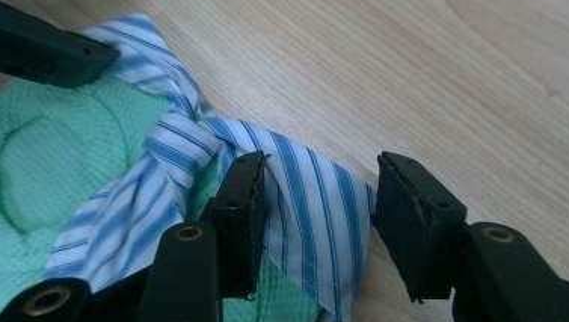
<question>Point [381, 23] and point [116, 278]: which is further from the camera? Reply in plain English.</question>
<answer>Probably point [381, 23].</answer>
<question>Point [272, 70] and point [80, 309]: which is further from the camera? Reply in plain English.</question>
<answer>Probably point [272, 70].</answer>
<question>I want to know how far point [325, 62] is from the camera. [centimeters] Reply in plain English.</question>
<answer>Maybe 13.1 cm.</answer>
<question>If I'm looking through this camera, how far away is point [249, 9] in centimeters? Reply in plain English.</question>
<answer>Its depth is about 14.1 cm.</answer>
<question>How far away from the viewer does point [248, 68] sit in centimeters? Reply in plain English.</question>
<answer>It's 13.5 cm away.</answer>
